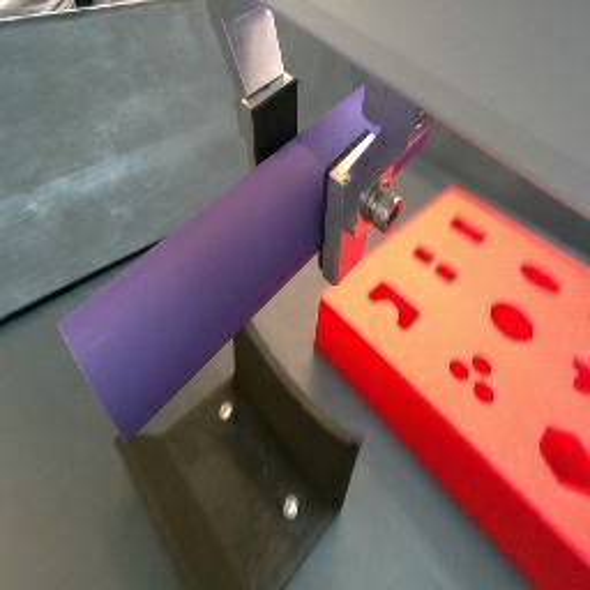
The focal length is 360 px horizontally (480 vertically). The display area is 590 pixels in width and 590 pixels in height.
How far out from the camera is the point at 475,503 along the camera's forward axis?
9.84 inches

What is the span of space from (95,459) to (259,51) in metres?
0.247

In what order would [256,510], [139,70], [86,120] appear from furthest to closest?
[139,70]
[86,120]
[256,510]

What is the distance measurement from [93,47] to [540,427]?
498 mm

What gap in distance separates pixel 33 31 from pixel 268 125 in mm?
376

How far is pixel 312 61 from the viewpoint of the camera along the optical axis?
21.90 inches

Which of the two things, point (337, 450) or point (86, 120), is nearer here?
point (337, 450)

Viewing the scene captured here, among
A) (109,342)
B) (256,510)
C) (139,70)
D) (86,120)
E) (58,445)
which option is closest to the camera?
(109,342)

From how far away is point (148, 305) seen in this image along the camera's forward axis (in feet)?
0.321

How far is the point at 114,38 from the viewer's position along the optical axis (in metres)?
0.405

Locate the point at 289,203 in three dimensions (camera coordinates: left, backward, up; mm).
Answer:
(0, -118, 22)

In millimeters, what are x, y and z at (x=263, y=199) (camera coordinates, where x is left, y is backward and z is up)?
(8, -115, 23)

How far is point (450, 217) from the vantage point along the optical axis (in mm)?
390

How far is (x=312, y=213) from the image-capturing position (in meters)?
0.124

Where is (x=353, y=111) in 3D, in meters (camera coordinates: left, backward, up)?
(-0.025, -0.138, 0.053)

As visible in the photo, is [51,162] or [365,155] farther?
[51,162]

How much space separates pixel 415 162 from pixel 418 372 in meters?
0.376

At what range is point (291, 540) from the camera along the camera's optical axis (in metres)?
0.236

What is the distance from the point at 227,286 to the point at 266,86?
61 mm

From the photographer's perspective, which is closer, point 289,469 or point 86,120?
point 289,469

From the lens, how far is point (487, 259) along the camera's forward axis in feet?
1.157

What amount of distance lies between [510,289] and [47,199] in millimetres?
448

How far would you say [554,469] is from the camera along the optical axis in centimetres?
25.4
